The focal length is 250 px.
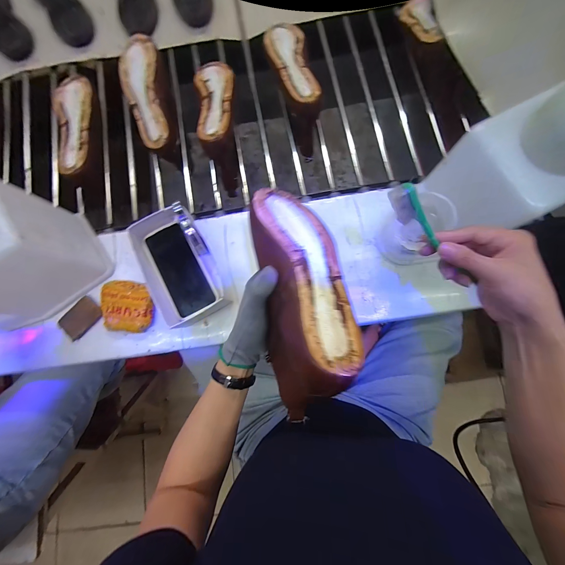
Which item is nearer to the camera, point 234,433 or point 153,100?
point 234,433

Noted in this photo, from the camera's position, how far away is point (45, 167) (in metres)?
0.578

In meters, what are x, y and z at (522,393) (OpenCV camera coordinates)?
(0.252, 0.117, 0.263)

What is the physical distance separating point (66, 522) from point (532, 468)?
5.788 feet

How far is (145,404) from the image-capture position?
1.155m

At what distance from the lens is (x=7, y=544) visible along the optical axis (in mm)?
517

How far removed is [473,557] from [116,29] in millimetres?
1054

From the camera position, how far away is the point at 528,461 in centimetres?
27.1

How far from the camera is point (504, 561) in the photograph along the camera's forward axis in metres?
0.183

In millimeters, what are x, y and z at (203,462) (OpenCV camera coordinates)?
(-91, 207, 289)

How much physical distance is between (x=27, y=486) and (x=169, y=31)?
1.040 meters

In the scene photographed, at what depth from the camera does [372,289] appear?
0.429 meters

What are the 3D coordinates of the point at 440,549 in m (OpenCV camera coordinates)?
(0.131, 0.222, 0.208)

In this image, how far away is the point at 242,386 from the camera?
306mm

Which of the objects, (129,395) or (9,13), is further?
(129,395)

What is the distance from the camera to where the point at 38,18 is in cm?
62.1

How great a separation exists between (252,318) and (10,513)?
2.268ft

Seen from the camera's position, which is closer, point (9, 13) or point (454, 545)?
point (454, 545)

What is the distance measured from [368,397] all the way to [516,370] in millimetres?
277

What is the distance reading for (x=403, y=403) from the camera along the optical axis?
483 mm

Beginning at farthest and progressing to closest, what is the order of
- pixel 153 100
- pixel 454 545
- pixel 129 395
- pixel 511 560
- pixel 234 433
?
1. pixel 129 395
2. pixel 153 100
3. pixel 234 433
4. pixel 454 545
5. pixel 511 560

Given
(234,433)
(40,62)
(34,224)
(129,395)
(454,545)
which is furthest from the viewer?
(129,395)

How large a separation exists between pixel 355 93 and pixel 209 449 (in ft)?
2.564
